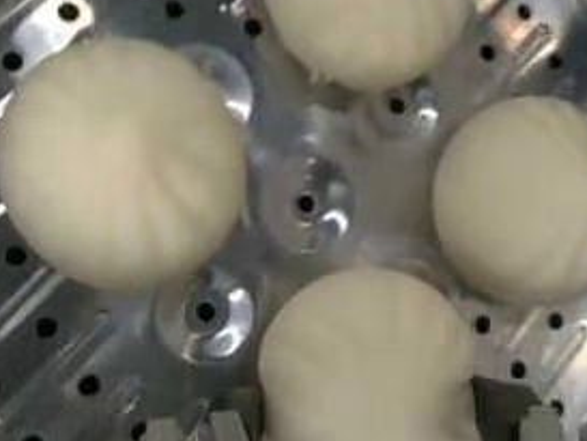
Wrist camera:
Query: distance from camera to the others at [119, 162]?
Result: 7.6 inches.
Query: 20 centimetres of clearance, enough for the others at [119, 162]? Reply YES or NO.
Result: YES.
